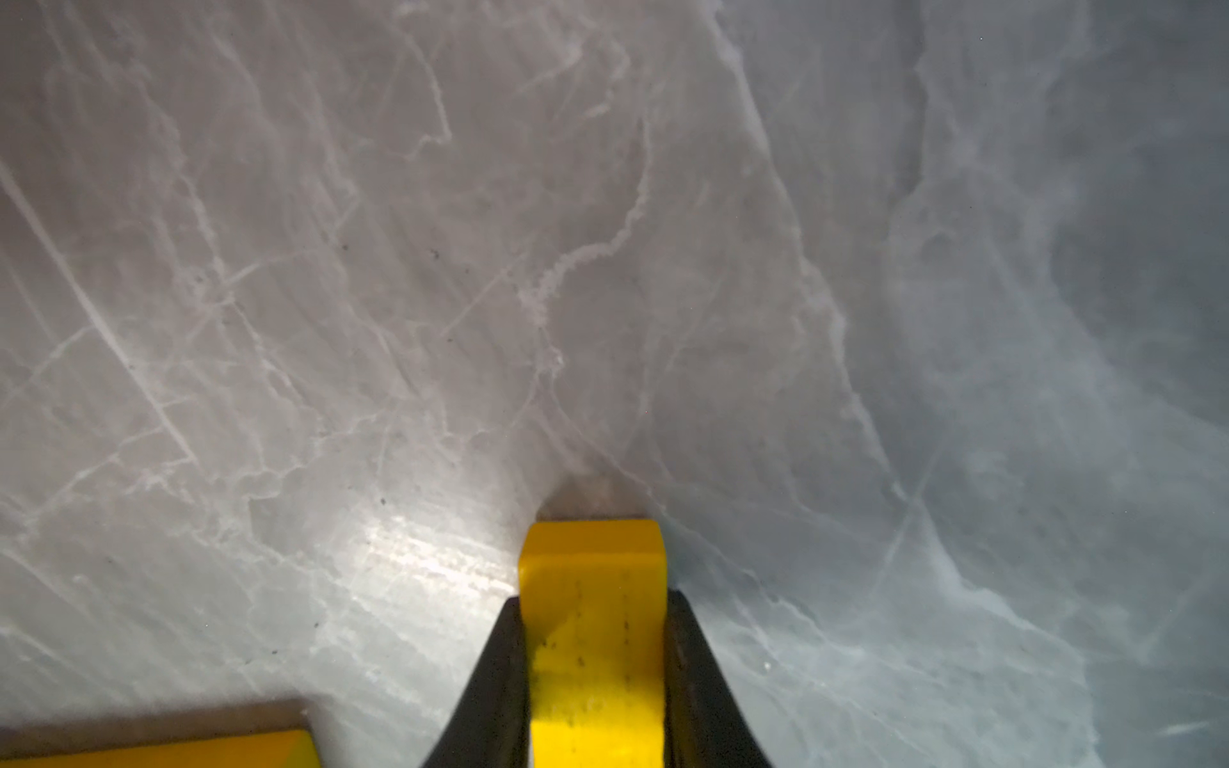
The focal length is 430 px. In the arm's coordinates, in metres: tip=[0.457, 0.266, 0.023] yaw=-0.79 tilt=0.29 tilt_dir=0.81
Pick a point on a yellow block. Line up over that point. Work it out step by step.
Yellow block: at (591, 566)
Where the gripper would land: (604, 620)
Error right in the picture ≈ -0.003 m
Error up in the picture ≈ 0.018 m
Picture right, in the arm's axes = (cos(yaw), sin(yaw)) = (cos(-0.79), sin(-0.79)) = (0.704, -0.710)
Picture up, in the arm's axes = (-sin(yaw), cos(yaw)) = (0.710, 0.704)
Move = error right × picture right + error up × picture up = -0.003 × (0.704, -0.710) + 0.018 × (0.710, 0.704) = (0.011, 0.015) m
Goal = tip + move = (0.457, 0.266) + (0.011, 0.015) = (0.468, 0.281) m
Distance to move = √(0.011² + 0.015²) = 0.019 m
Lined up already (within 0.02 m)? 0.019 < 0.02, so yes
